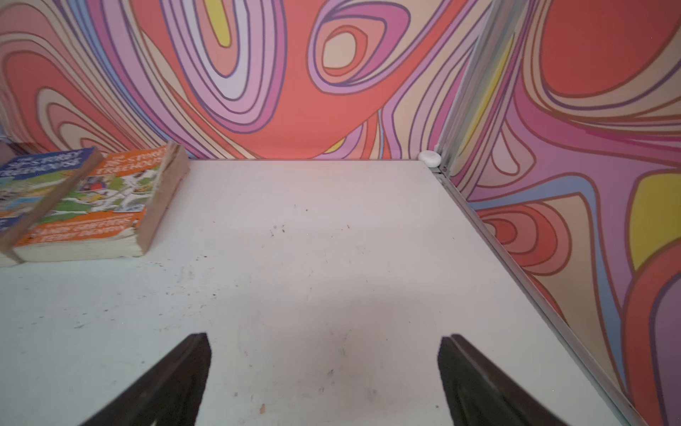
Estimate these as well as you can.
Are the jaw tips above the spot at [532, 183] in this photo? No.
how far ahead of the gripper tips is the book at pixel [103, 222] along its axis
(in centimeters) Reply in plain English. About 19.3 centimeters along the axis.
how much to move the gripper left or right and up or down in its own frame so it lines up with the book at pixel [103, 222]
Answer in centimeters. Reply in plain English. The gripper should go 28.1 centimeters left and 5.5 centimeters down.
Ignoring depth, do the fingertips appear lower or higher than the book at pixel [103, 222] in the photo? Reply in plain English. The fingertips are lower in the photo.
